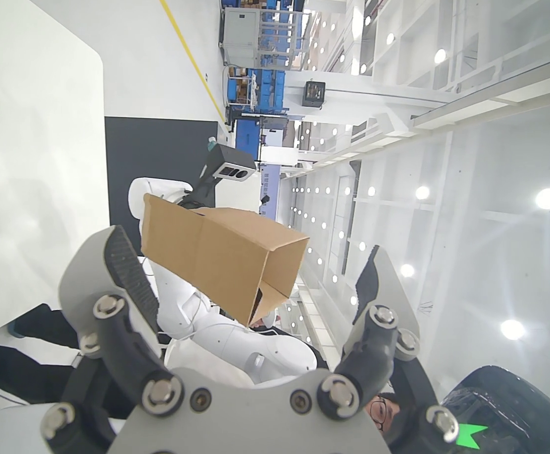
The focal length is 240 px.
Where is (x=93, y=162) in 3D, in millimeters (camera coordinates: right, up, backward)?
(-484, 174, -578)

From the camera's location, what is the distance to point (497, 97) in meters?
3.772

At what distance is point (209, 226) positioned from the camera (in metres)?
0.221

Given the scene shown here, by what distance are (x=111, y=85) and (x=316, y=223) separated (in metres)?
7.366

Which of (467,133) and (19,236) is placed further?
(467,133)

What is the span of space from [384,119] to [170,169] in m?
6.095

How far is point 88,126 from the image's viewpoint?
550 mm

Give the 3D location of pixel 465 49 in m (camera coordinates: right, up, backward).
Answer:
(3.397, 3.164, -4.243)

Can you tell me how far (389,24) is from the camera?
562.4cm

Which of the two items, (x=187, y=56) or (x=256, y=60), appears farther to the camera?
(x=256, y=60)

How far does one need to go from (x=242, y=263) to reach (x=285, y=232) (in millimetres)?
64

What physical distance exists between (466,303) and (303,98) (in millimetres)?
5620

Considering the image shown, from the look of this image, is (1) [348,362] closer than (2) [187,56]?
Yes

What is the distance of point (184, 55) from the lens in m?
3.060

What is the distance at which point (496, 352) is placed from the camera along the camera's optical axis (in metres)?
3.467

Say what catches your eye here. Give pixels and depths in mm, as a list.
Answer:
- blue board (269,182): 7553 mm
- desk (16,119): 361 mm

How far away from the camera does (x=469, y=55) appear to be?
4.260m

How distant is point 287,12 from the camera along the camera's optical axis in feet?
17.742
